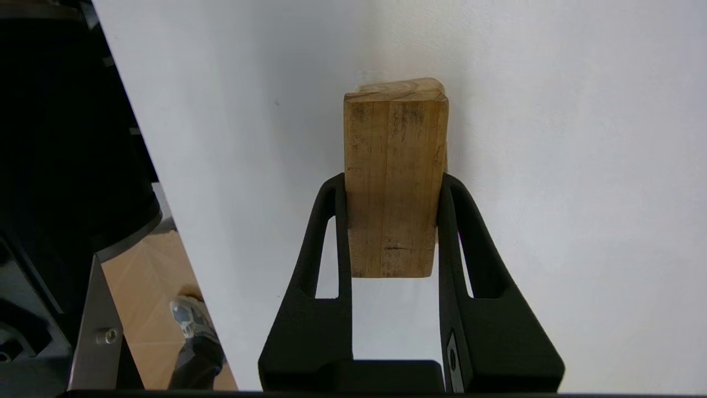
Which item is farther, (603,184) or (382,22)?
(603,184)

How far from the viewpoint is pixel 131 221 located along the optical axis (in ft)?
0.884

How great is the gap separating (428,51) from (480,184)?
2.72 inches

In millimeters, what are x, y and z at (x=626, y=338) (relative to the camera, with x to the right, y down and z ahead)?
(170, 85, 221)

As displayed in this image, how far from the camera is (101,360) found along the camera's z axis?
224 millimetres

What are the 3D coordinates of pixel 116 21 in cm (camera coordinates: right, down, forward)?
(-9.9, -7.5, 14.8)

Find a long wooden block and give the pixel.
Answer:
(392, 177)

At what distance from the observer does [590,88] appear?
158 mm

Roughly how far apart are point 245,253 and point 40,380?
147 millimetres

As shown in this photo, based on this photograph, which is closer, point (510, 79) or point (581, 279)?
point (510, 79)

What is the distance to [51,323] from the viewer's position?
0.199 metres

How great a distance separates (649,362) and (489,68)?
0.734ft

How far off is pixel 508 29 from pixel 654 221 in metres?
0.130

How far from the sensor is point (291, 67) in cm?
15.5

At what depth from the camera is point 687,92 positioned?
0.159 metres

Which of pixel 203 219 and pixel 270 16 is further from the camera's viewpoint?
pixel 203 219

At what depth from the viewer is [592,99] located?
16.0 centimetres

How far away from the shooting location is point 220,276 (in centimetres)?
19.9
